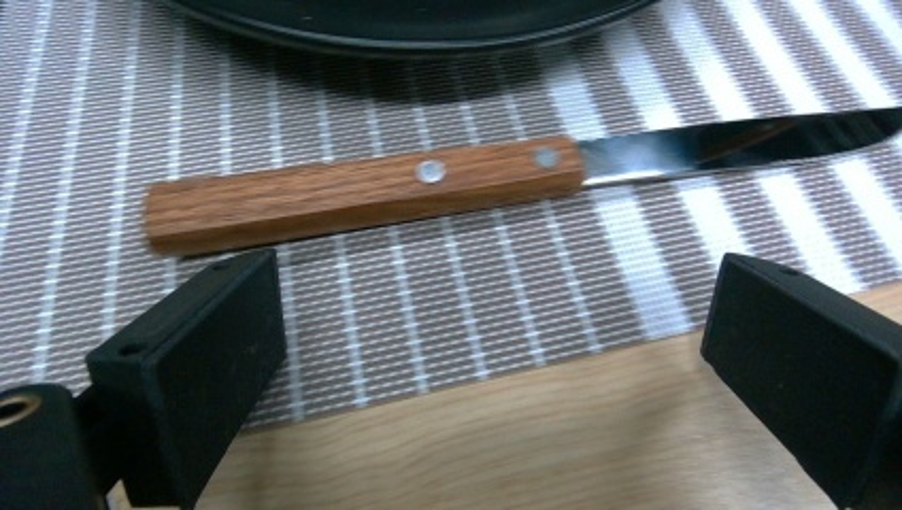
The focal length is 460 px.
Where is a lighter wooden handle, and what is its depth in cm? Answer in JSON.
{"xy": [211, 215], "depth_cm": 9.8}
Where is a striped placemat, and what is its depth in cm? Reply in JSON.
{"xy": [437, 302], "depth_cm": 10.4}
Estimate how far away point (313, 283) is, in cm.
10.5
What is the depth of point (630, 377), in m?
0.099
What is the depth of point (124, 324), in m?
0.099
